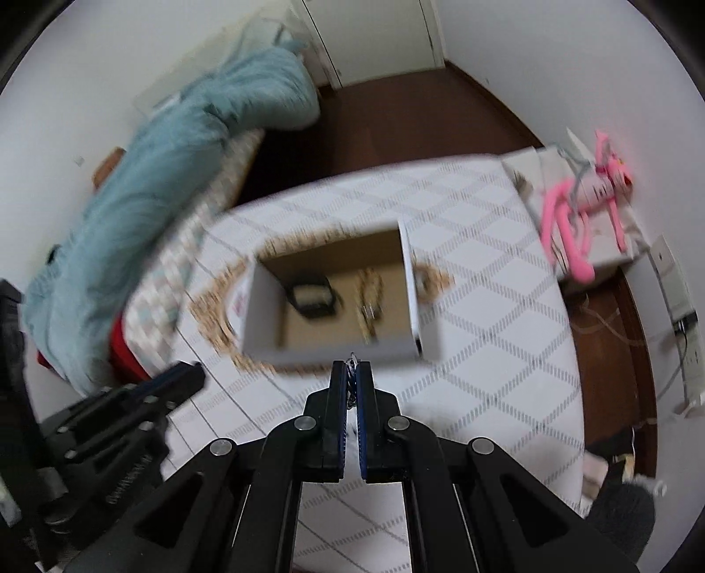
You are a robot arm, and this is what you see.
Q: Nearer to camera: the surface at (x=556, y=343), or the surface at (x=257, y=135)?
A: the surface at (x=556, y=343)
Q: What depth would a depth sensor at the camera report for the surface at (x=547, y=349)? (Unit: centimetres) No need to be exact.
A: 23 cm
Q: Say which is nearer to the lens: the surface at (x=170, y=374) or the surface at (x=196, y=221).
A: the surface at (x=170, y=374)
Q: From the camera, how far is the surface at (x=533, y=340)? (Unit: centimetres) No need to be exact.
A: 24 cm
Q: Estimate the distance from the camera to the surface at (x=455, y=421). (Unit: centimetres) No need to be exact.
A: 23 cm
